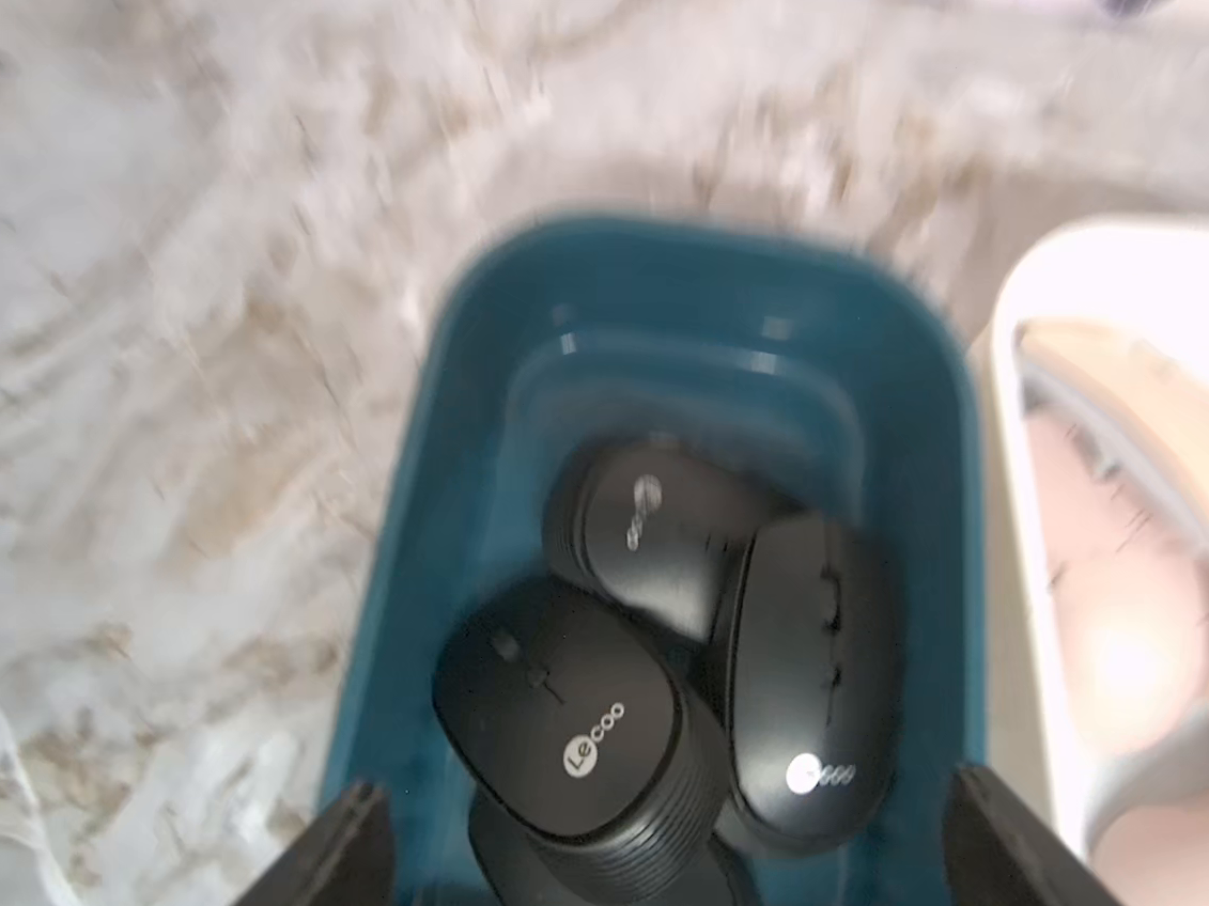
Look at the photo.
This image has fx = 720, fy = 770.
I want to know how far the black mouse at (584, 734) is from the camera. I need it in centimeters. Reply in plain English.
19.2 cm, roughly.
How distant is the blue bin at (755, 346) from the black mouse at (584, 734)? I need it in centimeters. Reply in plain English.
About 14.1 cm apart.
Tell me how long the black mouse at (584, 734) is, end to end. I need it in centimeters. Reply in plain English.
I'd say 9.1 cm.
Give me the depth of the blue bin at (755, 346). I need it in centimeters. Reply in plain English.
Depth: 26.9 cm.
